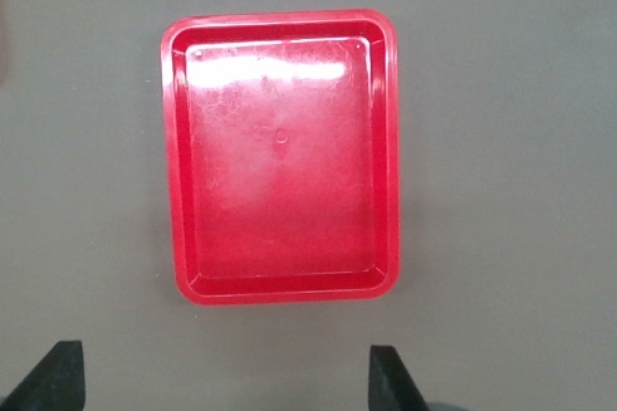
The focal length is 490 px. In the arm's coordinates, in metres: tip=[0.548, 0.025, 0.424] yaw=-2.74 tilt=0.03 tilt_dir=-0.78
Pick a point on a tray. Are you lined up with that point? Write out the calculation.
Tray: at (280, 101)
Spot straight below the gripper: (255, 197)
Offset right in the image: about 0.031 m
Offset up in the image: about 0.114 m
Image right, in the arm's axes = (cos(yaw), sin(yaw)) = (cos(-2.74), sin(-2.74)) = (-0.920, -0.391)
Image up, in the arm's axes = (-sin(yaw), cos(yaw)) = (0.391, -0.920)
Move = offset right * image right + offset up * image up = 0.031 * (-0.920, -0.391) + 0.114 * (0.391, -0.920) = (0.016, -0.117) m
Target = tip + move = (0.548, 0.025) + (0.016, -0.117) = (0.564, -0.092) m
Distance to move = sqrt(0.016^2 + (-0.117)^2) = 0.118 m
Lined up (within 0.02 m)? 0.118 >= 0.02, so no
